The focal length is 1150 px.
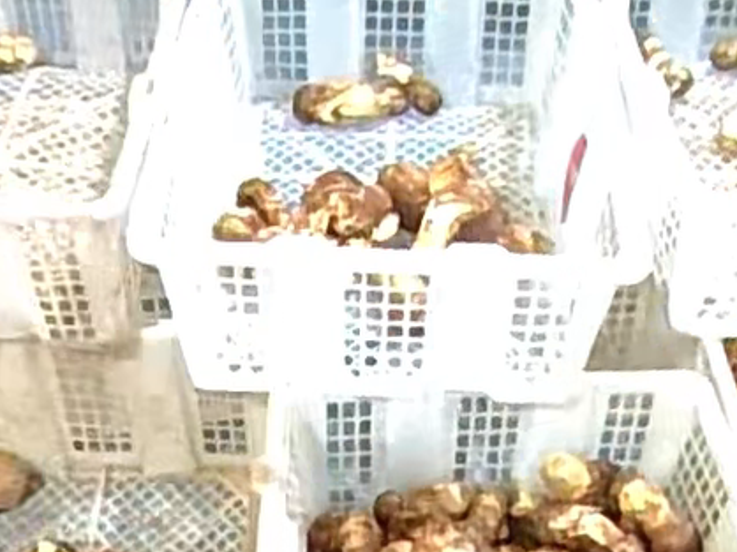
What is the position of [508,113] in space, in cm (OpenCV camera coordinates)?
(13.9, -16.1, 115.1)

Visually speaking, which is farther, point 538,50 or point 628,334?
point 538,50

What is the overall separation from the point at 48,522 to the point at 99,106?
1.339 ft

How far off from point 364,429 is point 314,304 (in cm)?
16.0

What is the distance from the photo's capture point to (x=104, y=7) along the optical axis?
1.172 meters

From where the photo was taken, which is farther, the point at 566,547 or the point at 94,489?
the point at 94,489

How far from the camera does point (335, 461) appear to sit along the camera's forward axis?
3.140ft

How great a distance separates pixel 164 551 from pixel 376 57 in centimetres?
53.6

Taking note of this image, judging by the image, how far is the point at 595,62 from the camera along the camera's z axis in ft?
3.473

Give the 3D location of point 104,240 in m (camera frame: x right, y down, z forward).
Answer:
(-0.188, -0.025, 0.814)

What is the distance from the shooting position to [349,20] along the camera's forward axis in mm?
1155

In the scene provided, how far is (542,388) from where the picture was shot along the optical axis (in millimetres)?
880

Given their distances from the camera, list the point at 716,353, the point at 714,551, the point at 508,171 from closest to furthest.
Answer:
the point at 714,551 < the point at 716,353 < the point at 508,171

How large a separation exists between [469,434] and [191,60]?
1.318ft

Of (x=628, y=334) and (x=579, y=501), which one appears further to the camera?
(x=628, y=334)

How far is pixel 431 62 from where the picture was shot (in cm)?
117.3

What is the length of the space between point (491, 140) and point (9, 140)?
18.14 inches

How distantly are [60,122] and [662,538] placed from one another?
0.675 m

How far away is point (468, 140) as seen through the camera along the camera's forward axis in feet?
3.704

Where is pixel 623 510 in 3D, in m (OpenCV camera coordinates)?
(0.202, 0.186, 0.907)

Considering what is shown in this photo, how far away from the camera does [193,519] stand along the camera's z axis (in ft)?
3.260

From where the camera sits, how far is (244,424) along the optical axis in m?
1.008

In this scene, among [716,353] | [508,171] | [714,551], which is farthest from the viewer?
[508,171]
